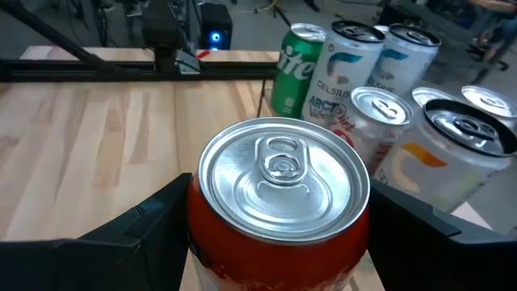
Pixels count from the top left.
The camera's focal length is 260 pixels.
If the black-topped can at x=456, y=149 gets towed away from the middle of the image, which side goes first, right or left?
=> right
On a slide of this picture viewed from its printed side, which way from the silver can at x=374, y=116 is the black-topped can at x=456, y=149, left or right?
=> right
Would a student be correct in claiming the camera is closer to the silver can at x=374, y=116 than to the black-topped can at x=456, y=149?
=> no
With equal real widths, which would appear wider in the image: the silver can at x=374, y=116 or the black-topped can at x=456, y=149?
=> the black-topped can
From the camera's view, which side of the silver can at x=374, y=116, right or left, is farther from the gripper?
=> right
